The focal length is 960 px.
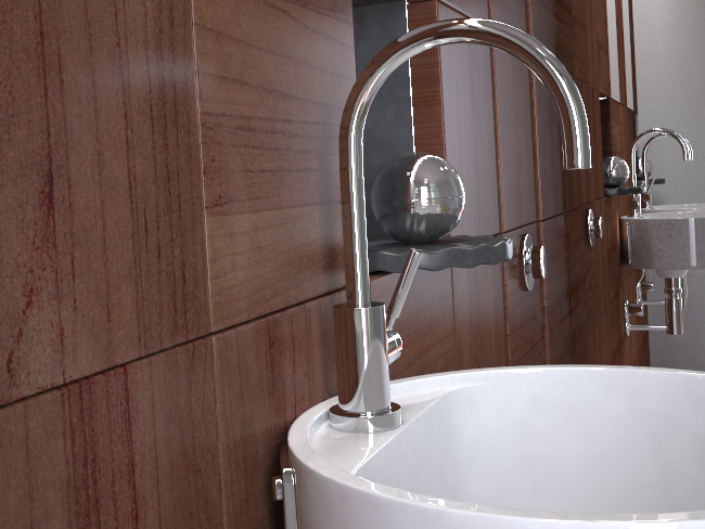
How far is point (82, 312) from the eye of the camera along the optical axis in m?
0.50

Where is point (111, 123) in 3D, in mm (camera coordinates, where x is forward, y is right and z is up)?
(530, -136, 80)

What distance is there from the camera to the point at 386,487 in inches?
23.0

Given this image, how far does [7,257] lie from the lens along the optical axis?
45cm

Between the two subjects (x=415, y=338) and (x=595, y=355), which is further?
(x=595, y=355)

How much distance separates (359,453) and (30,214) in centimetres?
32

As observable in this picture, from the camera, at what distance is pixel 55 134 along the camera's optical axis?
483 millimetres

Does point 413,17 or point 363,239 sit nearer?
point 363,239

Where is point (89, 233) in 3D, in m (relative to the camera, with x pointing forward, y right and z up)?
(0.51, -0.14, 0.02)

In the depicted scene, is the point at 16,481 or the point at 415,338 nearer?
the point at 16,481

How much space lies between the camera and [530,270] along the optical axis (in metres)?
1.65

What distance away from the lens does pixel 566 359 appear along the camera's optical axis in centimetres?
204

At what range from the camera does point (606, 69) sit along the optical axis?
6.67 feet

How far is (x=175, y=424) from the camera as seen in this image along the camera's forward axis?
591mm

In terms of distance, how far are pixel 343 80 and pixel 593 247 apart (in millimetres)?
1313

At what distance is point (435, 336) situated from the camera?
3.78 ft

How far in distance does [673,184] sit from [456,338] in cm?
97

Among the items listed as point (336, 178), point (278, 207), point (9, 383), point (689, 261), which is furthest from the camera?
point (689, 261)

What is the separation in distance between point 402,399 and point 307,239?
0.56 feet

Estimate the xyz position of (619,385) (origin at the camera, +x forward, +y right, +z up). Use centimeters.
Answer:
(89, 24, -11)

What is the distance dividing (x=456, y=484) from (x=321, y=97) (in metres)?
0.37

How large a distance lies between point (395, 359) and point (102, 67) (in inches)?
15.0

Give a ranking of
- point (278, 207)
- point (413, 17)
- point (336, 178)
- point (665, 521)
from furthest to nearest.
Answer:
point (413, 17) > point (336, 178) > point (278, 207) > point (665, 521)
